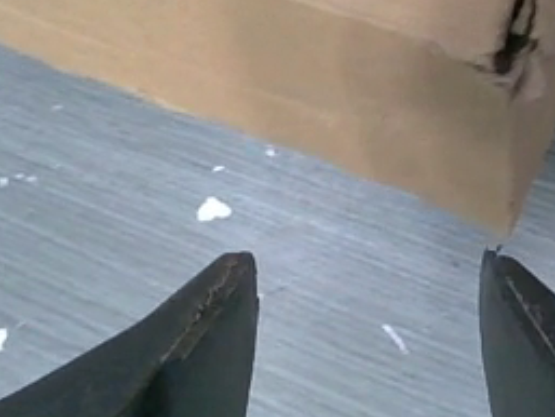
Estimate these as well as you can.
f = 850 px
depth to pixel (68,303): 11.3 in
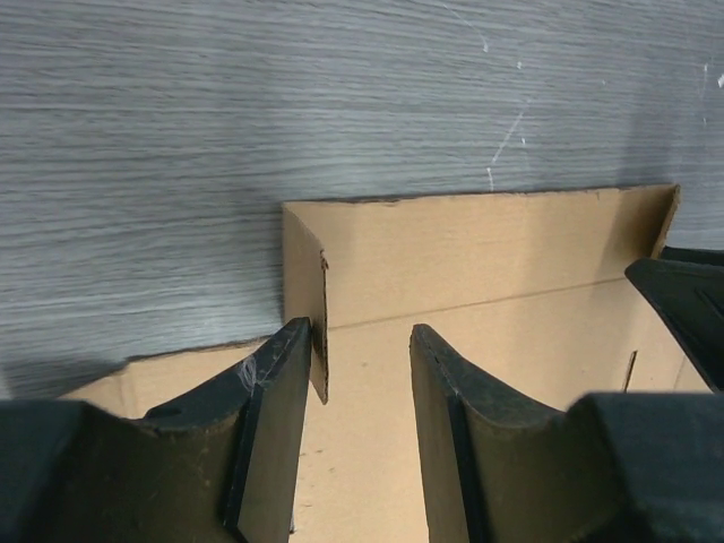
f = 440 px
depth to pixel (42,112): 5.4 in
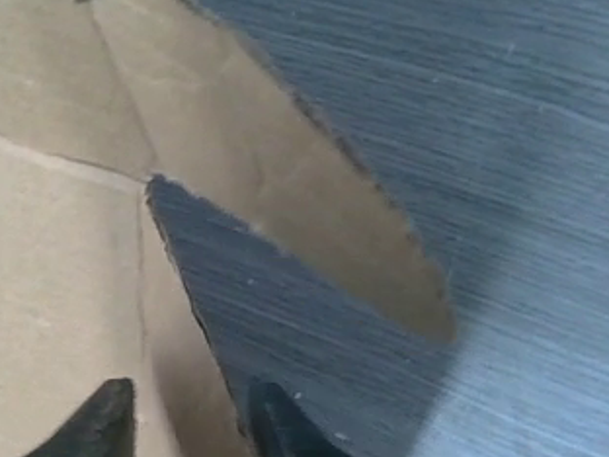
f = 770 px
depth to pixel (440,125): 10.4 in
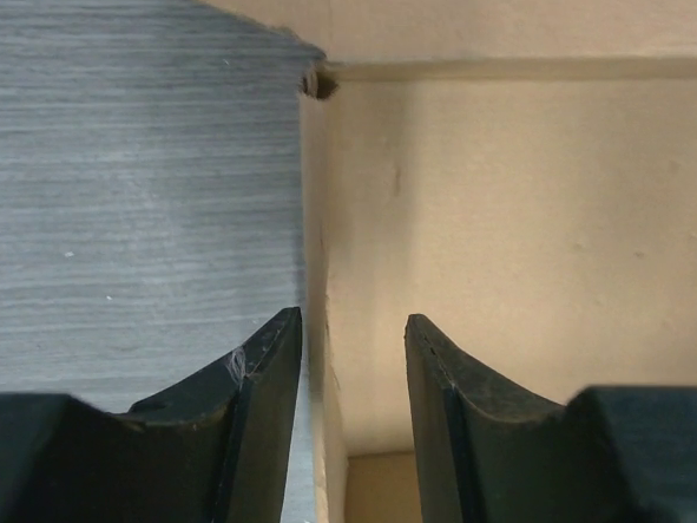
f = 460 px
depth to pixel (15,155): 6.2 in
